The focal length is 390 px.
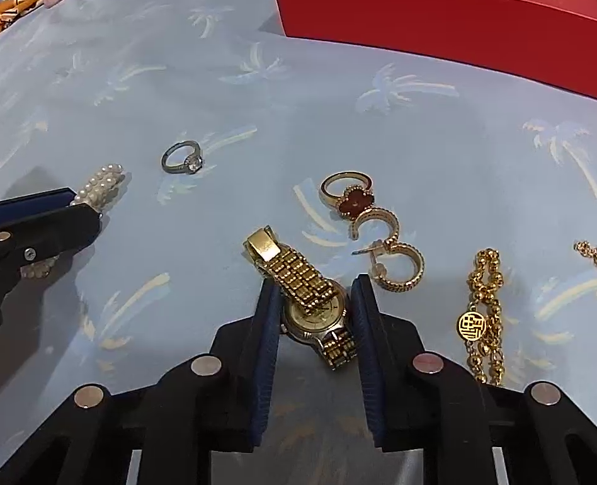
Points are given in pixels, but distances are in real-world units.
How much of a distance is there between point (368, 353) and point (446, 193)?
0.278 ft

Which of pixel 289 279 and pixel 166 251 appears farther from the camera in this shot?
pixel 166 251

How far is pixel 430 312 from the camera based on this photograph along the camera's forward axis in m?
0.123

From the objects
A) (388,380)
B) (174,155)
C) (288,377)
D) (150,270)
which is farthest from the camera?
(174,155)

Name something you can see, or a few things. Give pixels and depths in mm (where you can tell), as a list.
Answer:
- red clover [347,196]: 148 mm
- gold watch [309,302]: 123 mm
- gold chain bracelet [482,314]
- silver ring [183,157]
- red tray [454,28]: 172 mm

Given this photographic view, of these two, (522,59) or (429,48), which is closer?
(522,59)

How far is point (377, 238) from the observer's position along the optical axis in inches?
5.57

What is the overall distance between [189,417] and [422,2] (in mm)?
205

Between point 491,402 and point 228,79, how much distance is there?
0.206 m

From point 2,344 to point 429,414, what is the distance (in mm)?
176

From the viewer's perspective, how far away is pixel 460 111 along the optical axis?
17.0 centimetres

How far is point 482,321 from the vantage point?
0.117m

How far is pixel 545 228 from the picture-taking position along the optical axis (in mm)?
131

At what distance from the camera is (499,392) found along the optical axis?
73 millimetres

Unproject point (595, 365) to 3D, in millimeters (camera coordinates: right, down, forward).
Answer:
(99, 46, 100)

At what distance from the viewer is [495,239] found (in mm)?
133

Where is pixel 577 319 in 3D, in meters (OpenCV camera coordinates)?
(0.097, 0.030, 0.110)

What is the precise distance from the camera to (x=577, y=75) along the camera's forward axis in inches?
6.15
